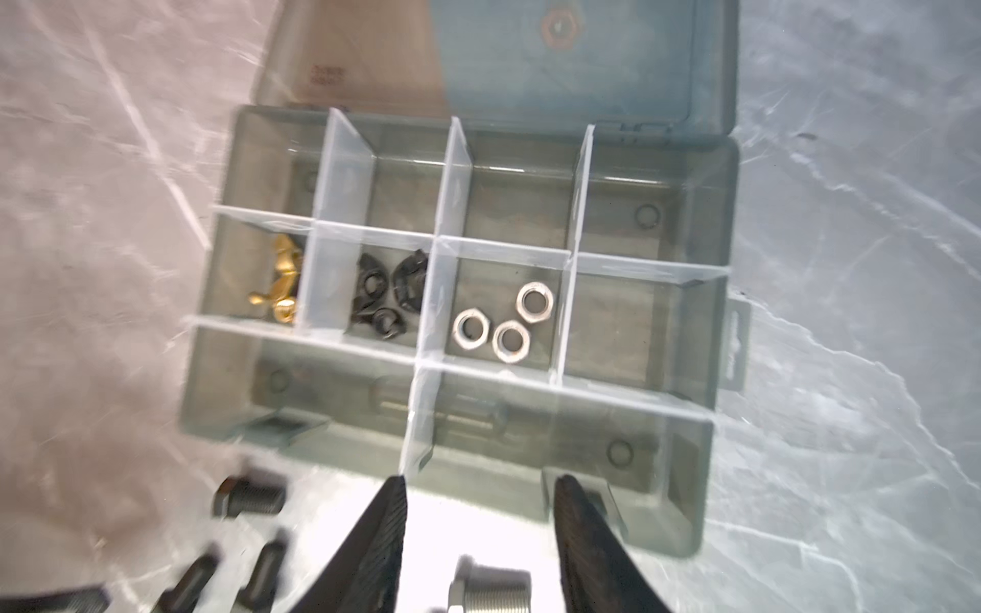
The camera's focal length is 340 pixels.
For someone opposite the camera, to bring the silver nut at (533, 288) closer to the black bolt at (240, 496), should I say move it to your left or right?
Right
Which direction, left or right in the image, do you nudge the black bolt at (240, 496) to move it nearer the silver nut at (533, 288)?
Right
